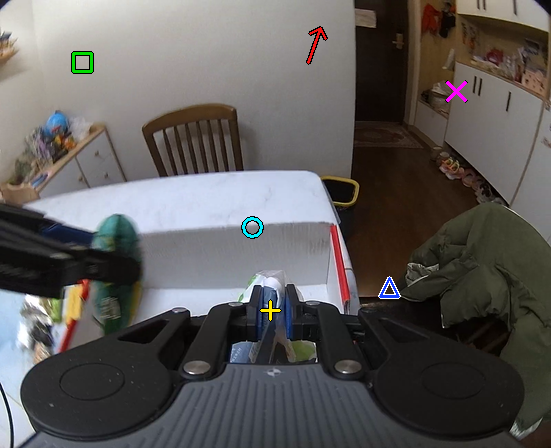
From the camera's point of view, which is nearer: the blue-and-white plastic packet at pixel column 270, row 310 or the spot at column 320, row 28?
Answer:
The blue-and-white plastic packet at pixel column 270, row 310
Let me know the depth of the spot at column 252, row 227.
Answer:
Roughly 27.4 centimetres
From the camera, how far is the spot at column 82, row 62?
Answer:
Roughly 82.0 centimetres
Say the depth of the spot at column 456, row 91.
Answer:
Roughly 155.3 centimetres
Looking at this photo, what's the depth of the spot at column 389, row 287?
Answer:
Roughly 116.7 centimetres
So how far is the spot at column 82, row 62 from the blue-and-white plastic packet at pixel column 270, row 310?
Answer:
Roughly 148.9 centimetres
